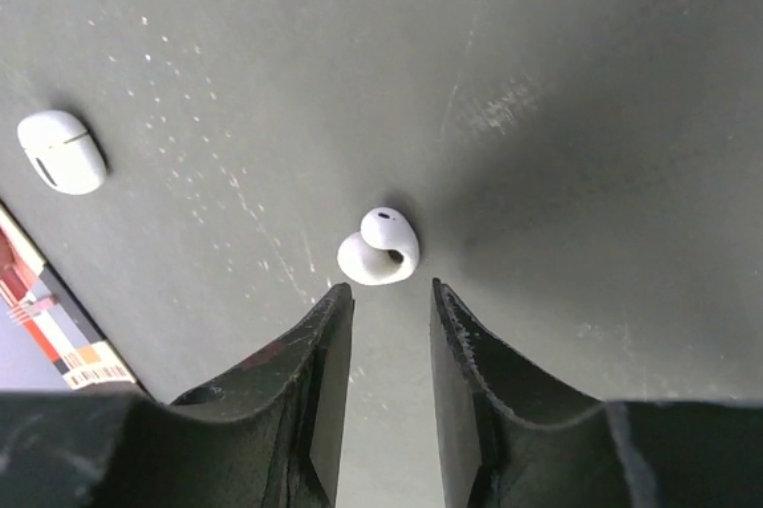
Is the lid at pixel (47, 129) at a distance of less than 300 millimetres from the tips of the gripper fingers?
Yes.
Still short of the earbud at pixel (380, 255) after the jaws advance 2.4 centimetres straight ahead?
No.
